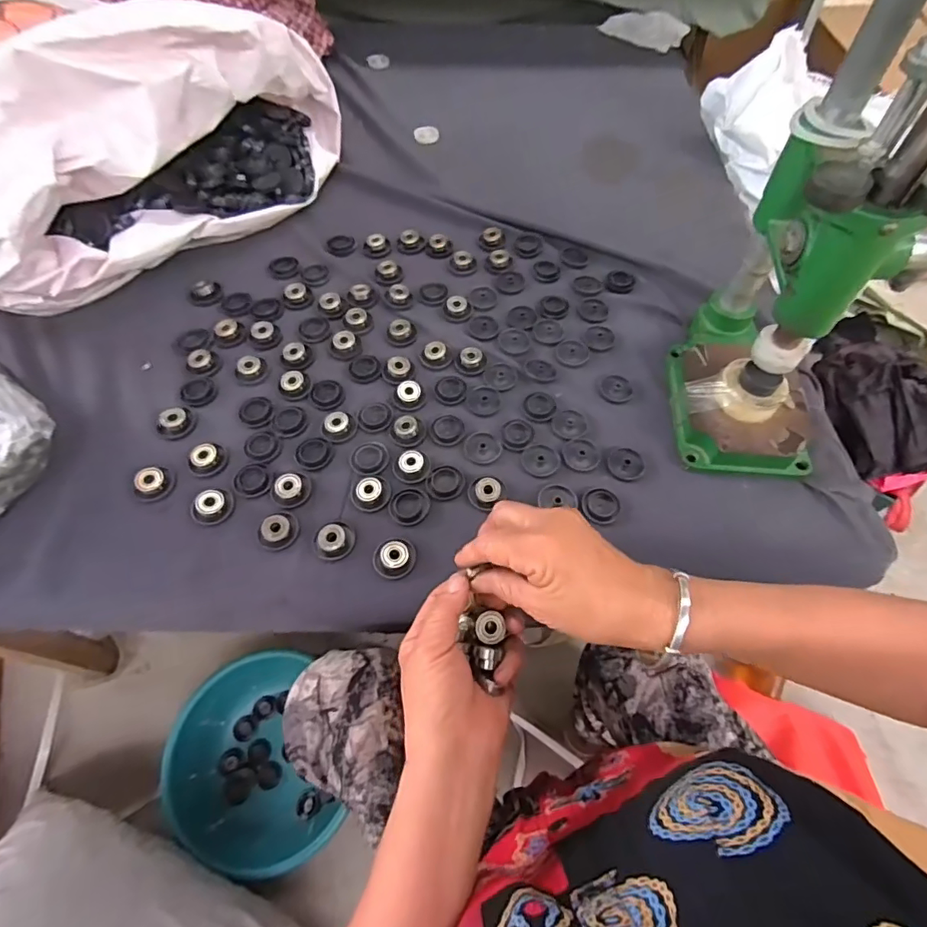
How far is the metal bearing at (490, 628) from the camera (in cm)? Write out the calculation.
Opposite edges: (490, 609), (490, 646)
True size ≈ 2.5 cm
Size in the image = 646 - 609 = 37 px
Focal length ≈ 530 px
Depth = focal length * true size / size in the image = 530 * 2.5 / 37 = 35.8 cm
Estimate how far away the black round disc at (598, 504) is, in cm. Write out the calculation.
Opposite edges: (580, 505), (620, 505)
True size ≈ 3.4 cm
Size in the image = 620 - 580 = 40 px
Depth = focal length * true size / size in the image = 530 * 3.4 / 40 = 45.0 cm
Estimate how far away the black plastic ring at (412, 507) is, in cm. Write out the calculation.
Opposite edges: (389, 506), (429, 506)
True size ≈ 3.4 cm
Size in the image = 429 - 389 = 40 px
Depth = focal length * true size / size in the image = 530 * 3.4 / 40 = 45.0 cm
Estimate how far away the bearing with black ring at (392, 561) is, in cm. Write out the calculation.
Opposite edges: (374, 558), (415, 558)
True size ≈ 3.3 cm
Size in the image = 415 - 374 = 41 px
Depth = focal length * true size / size in the image = 530 * 3.3 / 41 = 42.7 cm
